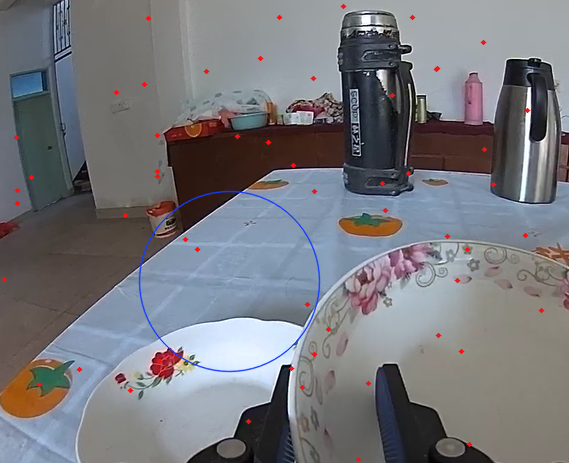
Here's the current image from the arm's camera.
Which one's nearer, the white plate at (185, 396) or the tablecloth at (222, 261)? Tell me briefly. Going with the white plate.
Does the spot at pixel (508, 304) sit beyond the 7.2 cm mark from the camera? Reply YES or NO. YES
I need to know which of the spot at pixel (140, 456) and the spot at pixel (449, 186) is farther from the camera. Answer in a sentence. The spot at pixel (449, 186) sits farther back.
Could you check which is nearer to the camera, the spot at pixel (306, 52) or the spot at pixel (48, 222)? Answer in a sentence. I'd say the spot at pixel (306, 52).
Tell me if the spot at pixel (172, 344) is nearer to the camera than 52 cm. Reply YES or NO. YES
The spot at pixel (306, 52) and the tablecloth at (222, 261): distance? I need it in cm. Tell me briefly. Roughly 251.0 cm.
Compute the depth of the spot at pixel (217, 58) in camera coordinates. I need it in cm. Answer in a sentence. I'd say 281.8 cm.
